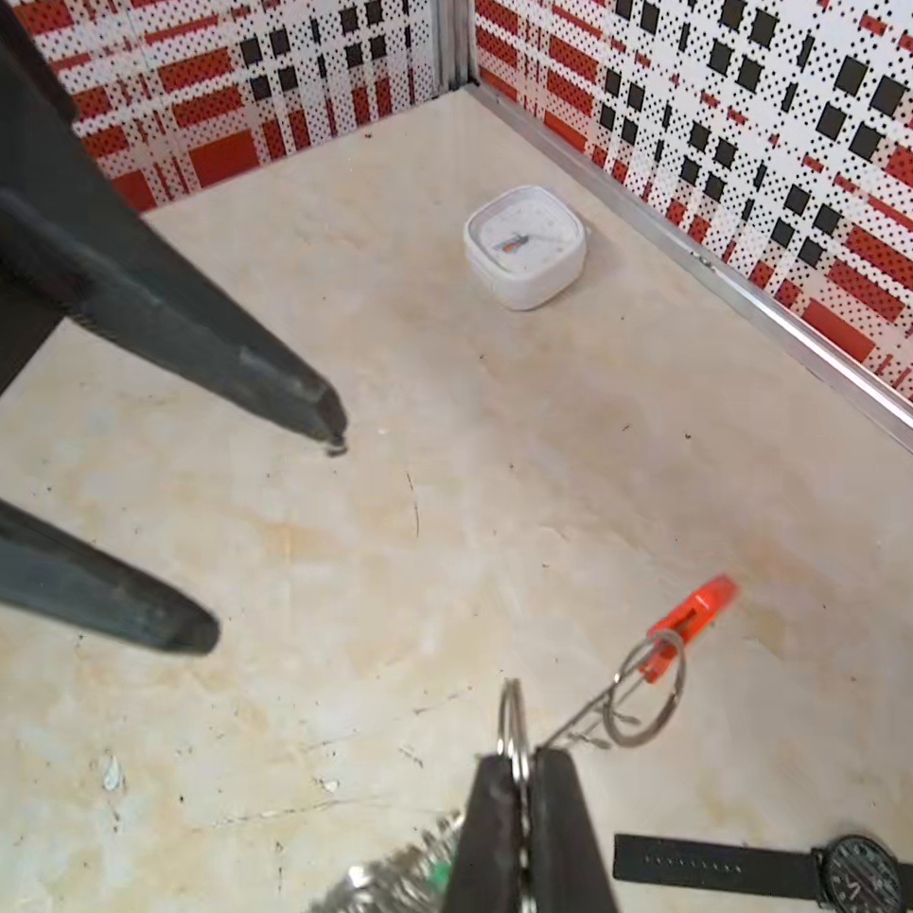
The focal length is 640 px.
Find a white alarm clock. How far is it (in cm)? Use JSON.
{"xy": [521, 235], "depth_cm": 54.7}
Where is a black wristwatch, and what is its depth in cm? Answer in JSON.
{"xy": [849, 873], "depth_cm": 33.6}
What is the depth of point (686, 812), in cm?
35.4
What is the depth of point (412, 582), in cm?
41.4
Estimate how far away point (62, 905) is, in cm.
31.5
